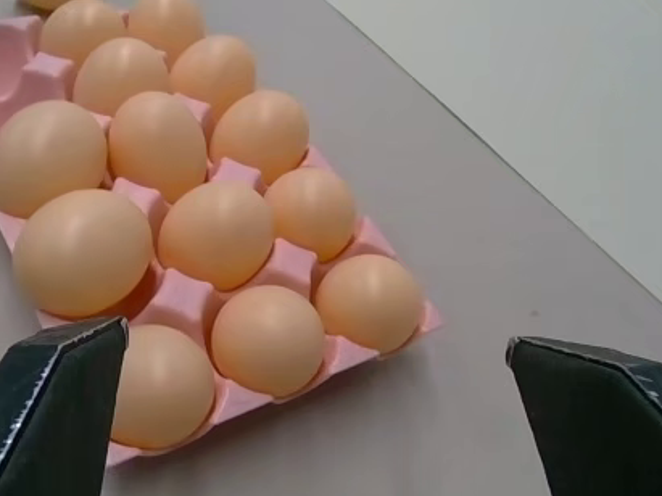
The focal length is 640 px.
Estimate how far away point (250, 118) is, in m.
0.274
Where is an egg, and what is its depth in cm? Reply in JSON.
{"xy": [81, 253], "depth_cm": 20.2}
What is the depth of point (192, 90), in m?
0.292
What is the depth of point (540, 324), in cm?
28.7
